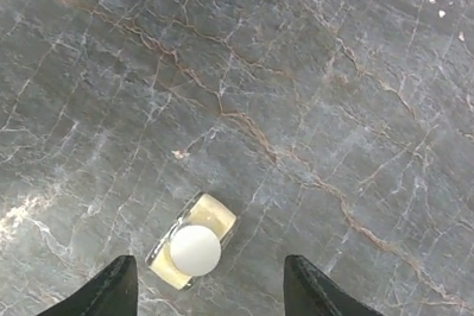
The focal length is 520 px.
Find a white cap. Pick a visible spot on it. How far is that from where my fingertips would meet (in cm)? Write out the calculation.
Where the fingertips would meet: at (210, 265), depth ~ 15.0 cm
White cap: at (195, 247), depth ~ 15.5 cm
Ahead = object depth - fingertip depth = 15.5 - 15.0 = 0.5 cm
Right of the fingertips ~ -0.5 cm
Down from the fingertips ~ -0.5 cm
Straight-line distance = sqrt(ahead**2 + right**2 + down**2) = sqrt(0.5**2 + (-0.5)**2 + (-0.5)**2) = 0.9 cm
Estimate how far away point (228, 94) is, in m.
0.22
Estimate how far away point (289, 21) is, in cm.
22.2
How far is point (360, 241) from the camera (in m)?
0.22
